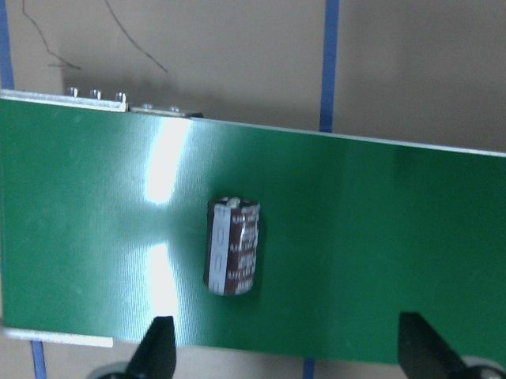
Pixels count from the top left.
The move that takes the tool tip to the capacitor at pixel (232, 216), in its own frame, is 2.5 centimetres to the left, 3.7 centimetres up and 5.5 centimetres forward.
